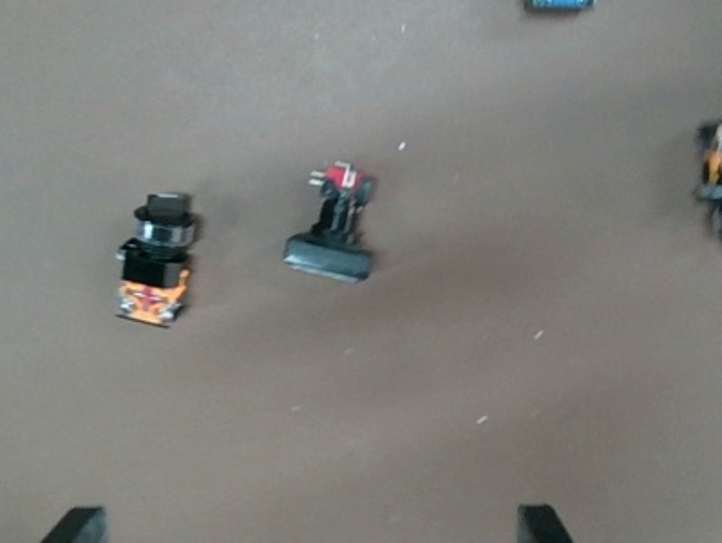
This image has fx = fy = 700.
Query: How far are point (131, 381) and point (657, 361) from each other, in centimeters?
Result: 34.0cm
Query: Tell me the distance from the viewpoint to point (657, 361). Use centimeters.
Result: 44.2cm
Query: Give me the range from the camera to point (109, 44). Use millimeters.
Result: 404mm
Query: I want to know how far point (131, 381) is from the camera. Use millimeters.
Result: 459mm
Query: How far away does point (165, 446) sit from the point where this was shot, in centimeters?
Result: 47.1cm
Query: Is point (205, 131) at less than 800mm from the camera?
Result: Yes
